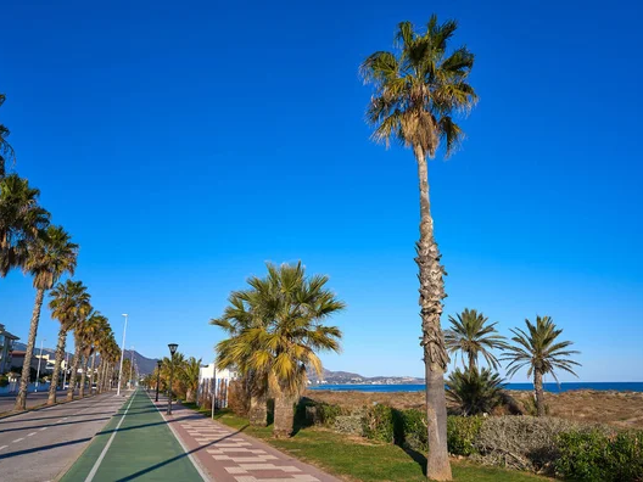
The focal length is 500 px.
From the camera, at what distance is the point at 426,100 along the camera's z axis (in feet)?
47.6

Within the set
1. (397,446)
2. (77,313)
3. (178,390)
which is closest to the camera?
(397,446)

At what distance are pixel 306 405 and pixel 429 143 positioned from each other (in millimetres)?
20258

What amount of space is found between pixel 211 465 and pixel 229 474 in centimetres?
142

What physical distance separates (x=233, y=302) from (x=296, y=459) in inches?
436

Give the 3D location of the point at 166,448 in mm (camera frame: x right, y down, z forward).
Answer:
(-5365, 7174, 17237)

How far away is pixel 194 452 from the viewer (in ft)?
53.5

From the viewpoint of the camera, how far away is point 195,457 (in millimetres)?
15272

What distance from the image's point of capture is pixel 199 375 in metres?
51.3

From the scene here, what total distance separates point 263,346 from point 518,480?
11670 millimetres

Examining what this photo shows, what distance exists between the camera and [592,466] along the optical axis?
11.4 m

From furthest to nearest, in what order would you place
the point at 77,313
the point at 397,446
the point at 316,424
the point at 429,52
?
the point at 77,313, the point at 316,424, the point at 397,446, the point at 429,52

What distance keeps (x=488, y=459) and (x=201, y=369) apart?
36.2 metres

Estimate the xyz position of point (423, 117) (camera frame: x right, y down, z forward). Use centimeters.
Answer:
(292, -355, 1435)

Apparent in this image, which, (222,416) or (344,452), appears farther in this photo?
(222,416)

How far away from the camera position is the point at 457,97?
14.2m

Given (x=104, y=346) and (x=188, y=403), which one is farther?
(x=104, y=346)

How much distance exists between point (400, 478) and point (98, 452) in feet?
32.3

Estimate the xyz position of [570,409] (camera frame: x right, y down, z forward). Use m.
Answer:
(21.17, 14.34, 42.49)

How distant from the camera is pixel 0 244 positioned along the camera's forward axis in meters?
26.1

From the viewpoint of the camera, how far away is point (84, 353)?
224 feet

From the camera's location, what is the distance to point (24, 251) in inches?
1110

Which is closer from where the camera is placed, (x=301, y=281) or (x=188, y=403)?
(x=301, y=281)
